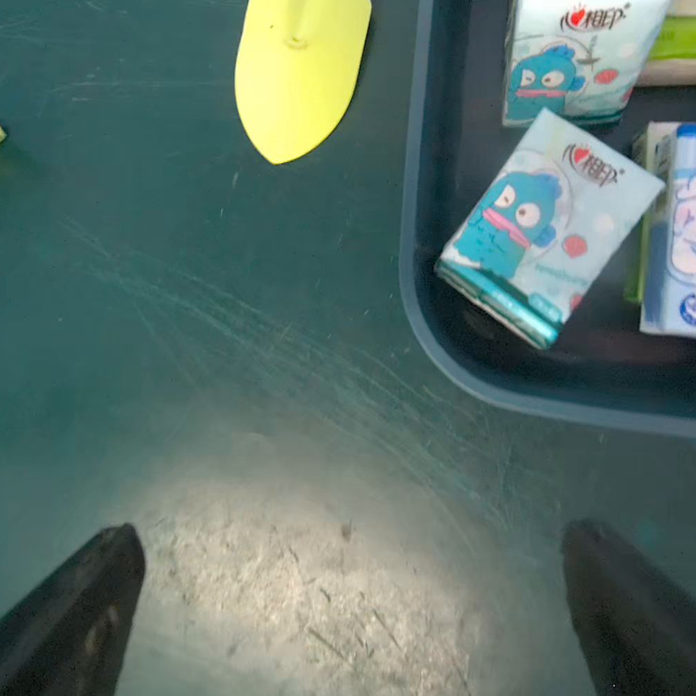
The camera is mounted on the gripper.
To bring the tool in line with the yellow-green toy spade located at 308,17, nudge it left.
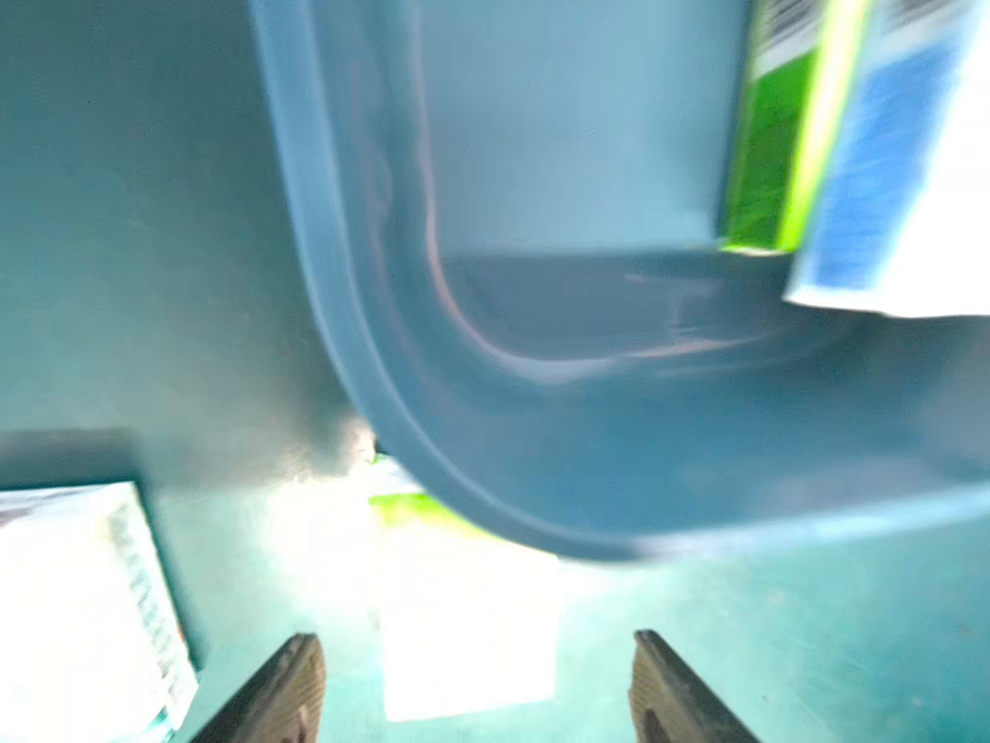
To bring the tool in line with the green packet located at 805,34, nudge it right.
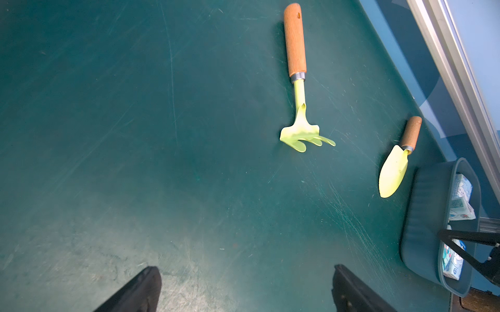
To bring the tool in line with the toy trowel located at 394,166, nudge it right.
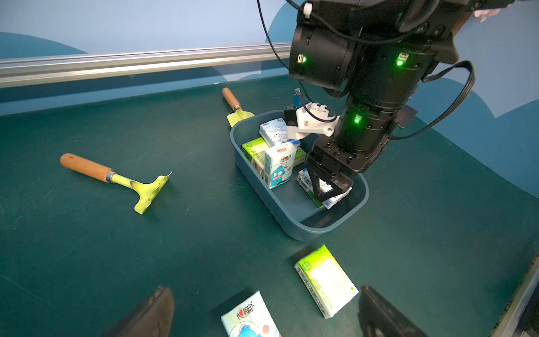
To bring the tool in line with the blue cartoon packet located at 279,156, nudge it right.
